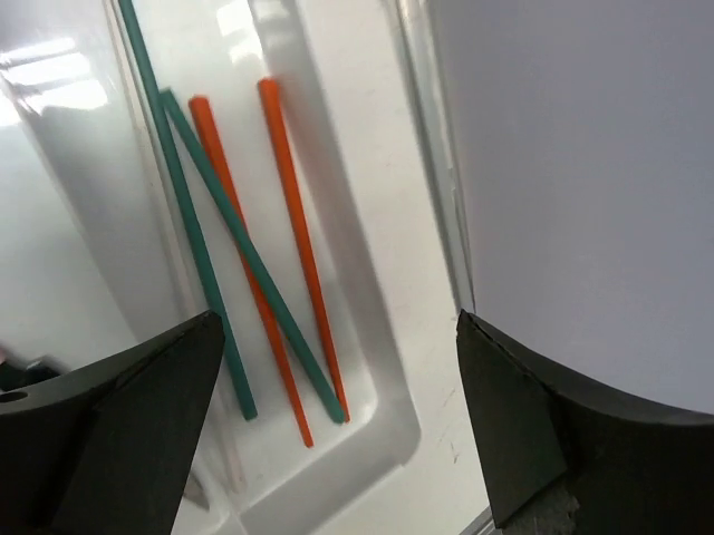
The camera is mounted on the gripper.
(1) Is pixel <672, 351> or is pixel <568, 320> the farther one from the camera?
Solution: Pixel <568, 320>.
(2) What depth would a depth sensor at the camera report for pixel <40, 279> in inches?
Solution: 6.3 in.
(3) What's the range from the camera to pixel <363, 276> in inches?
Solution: 9.6 in.
